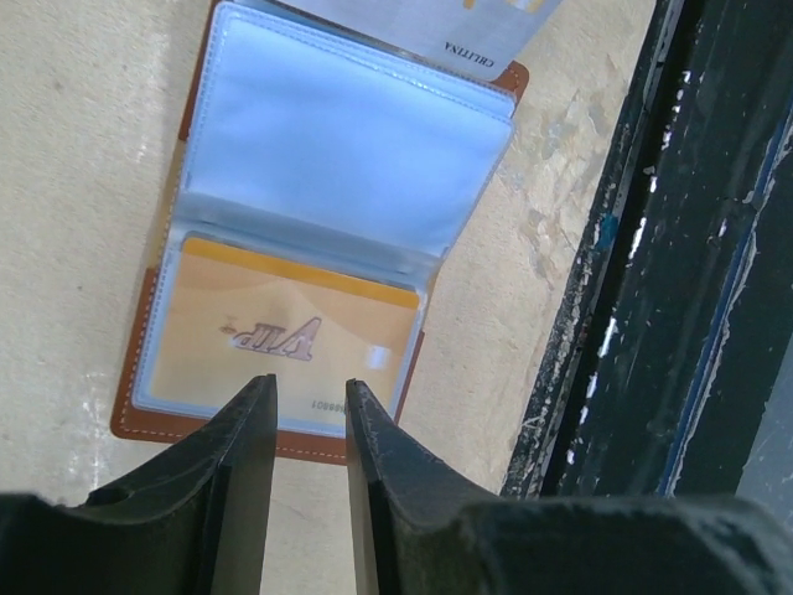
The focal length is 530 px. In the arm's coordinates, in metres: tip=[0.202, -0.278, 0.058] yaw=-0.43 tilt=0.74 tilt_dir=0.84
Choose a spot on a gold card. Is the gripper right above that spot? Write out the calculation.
Gold card: pixel (269, 315)
Spot straight below the gripper: (285, 357)
Error right in the picture ~ -0.006 m
Error up in the picture ~ 0.015 m
Picture right, in the arm's axes = (cos(yaw), sin(yaw)) = (cos(-0.43), sin(-0.43)) = (0.909, -0.417)
Picture up, in the arm's axes = (-sin(yaw), cos(yaw)) = (0.417, 0.909)
Move = error right * picture right + error up * picture up = -0.006 * (0.909, -0.417) + 0.015 * (0.417, 0.909) = (0.001, 0.016) m
Goal = tip + move = (0.202, -0.278) + (0.001, 0.016) = (0.203, -0.262) m
Distance to move = sqrt(0.001**2 + 0.016**2) = 0.016 m
Lined up (within 0.02 m)? 0.016 < 0.02, so yes
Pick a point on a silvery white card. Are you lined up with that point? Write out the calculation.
Silvery white card: pixel (470, 36)
Spot straight below the gripper: (285, 357)
Error right in the picture ~ 0.046 m
Error up in the picture ~ 0.097 m
Picture right, in the arm's axes = (cos(yaw), sin(yaw)) = (cos(-0.43), sin(-0.43)) = (0.909, -0.417)
Picture up, in the arm's axes = (-sin(yaw), cos(yaw)) = (0.417, 0.909)
Move = error right * picture right + error up * picture up = 0.046 * (0.909, -0.417) + 0.097 * (0.417, 0.909) = (0.082, 0.069) m
Goal = tip + move = (0.202, -0.278) + (0.082, 0.069) = (0.284, -0.209) m
Distance to move = sqrt(0.082**2 + 0.069**2) = 0.107 m
Lined up (within 0.02 m)? 0.107 >= 0.02, so no
